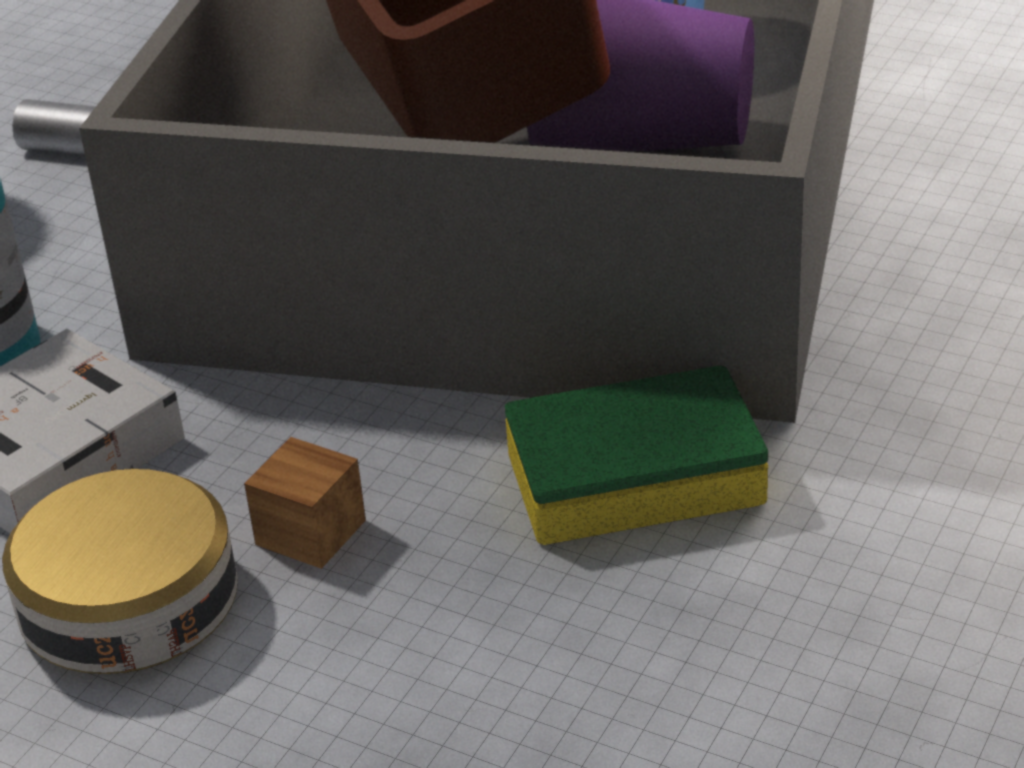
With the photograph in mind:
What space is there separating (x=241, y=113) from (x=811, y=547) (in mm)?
380

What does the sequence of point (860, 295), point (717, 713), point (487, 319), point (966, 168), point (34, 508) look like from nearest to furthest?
1. point (717, 713)
2. point (34, 508)
3. point (487, 319)
4. point (860, 295)
5. point (966, 168)

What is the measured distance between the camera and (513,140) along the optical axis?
1.027 metres

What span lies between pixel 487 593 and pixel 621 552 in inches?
2.20

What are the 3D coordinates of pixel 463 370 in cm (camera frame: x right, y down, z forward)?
(-2.1, -0.6, 85.7)

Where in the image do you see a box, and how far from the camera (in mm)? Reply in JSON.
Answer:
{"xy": [75, 420], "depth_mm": 820}

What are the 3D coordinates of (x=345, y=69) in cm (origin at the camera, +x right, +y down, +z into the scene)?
(-9.2, -17.4, 109.9)

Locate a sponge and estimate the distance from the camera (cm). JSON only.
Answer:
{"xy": [635, 454], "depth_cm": 77.9}

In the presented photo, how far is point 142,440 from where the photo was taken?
2.722 feet

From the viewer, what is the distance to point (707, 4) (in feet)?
3.729

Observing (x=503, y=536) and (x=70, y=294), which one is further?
(x=70, y=294)

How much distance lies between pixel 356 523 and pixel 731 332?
0.562 feet

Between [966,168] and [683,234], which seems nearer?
[683,234]

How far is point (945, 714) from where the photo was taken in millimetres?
699

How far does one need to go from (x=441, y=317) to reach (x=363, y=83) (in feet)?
0.929

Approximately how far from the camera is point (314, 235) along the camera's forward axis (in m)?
0.831

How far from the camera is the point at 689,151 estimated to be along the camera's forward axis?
100.8 centimetres

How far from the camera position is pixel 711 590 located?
0.756 m

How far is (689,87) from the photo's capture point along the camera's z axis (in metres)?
0.946
